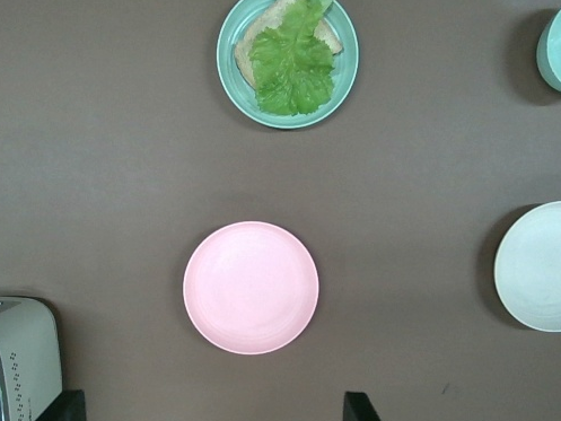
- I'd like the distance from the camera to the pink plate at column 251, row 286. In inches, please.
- 25.9 in
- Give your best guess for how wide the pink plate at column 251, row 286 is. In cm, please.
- 19.9 cm
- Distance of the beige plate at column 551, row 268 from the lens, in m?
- 0.657 m
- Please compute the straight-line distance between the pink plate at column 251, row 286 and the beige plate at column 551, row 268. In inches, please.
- 18.0 in
